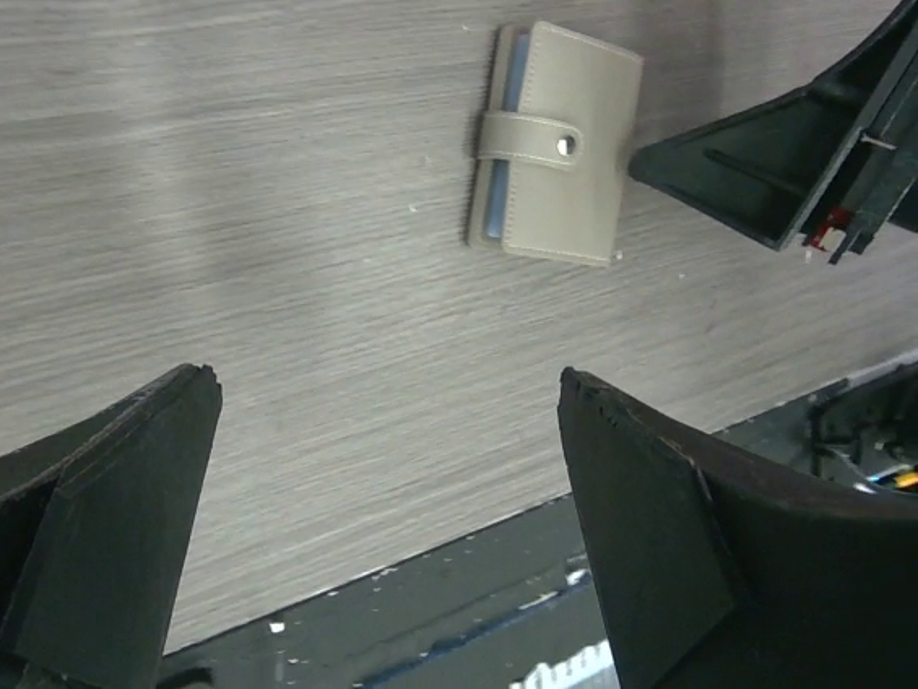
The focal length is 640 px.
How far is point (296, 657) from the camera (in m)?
0.307
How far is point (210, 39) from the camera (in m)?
0.248
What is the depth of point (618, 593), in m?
0.109
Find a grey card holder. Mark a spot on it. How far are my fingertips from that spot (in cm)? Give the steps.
Where the fingertips would meet: pixel (385, 381), depth ≈ 14.9 cm
Grey card holder: pixel (558, 121), depth ≈ 29.0 cm
Forward = object depth − fingertip depth = 29.0 − 14.9 = 14.1 cm
Right of the fingertips ≈ 7.6 cm
Down from the fingertips ≈ -10.1 cm
Distance = √(forward² + right² + down²) = √(14.1² + 7.6² + (-10.1)²) = 18.9 cm
